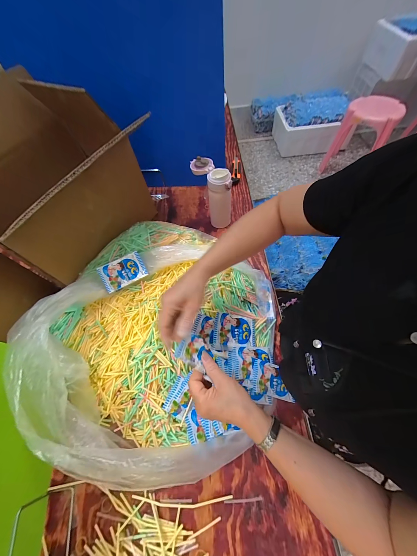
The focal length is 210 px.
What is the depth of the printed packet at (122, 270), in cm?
53.0
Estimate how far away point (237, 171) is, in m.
0.828
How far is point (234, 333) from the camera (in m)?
0.459
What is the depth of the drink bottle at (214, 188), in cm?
65.0
